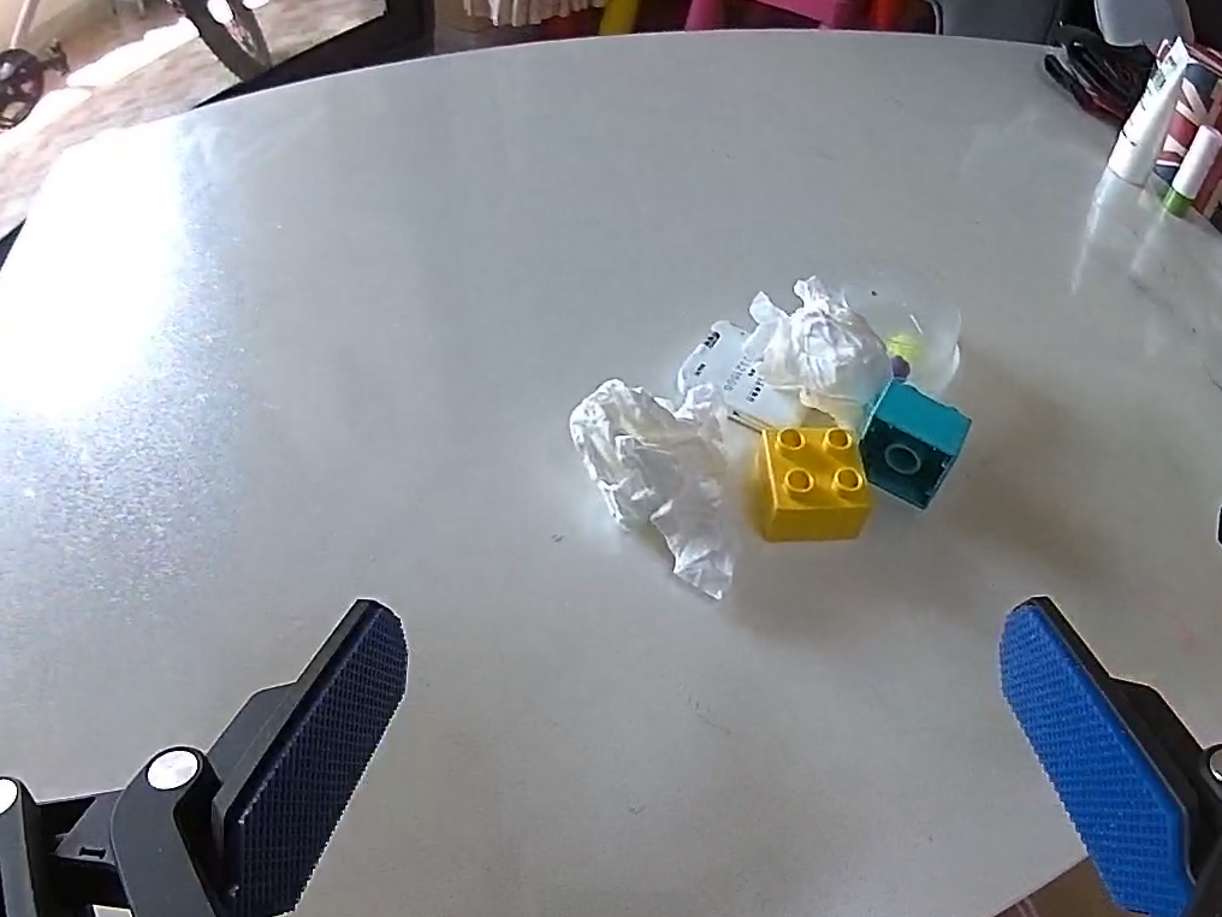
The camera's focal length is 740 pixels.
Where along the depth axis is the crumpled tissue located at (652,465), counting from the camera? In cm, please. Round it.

21 cm

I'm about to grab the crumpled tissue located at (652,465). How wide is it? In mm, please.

37 mm

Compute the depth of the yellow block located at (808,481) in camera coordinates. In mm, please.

223 mm

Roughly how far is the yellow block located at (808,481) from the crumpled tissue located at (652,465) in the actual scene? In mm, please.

49 mm

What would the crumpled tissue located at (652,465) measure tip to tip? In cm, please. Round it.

6 cm

